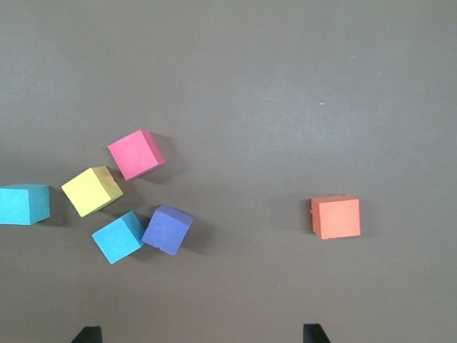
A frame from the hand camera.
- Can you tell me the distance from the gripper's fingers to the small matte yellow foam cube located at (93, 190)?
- 17in
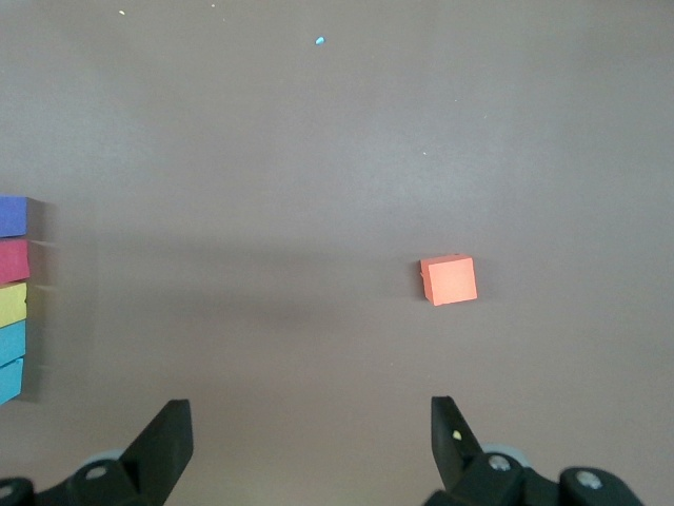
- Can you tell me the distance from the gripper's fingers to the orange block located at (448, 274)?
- 17in
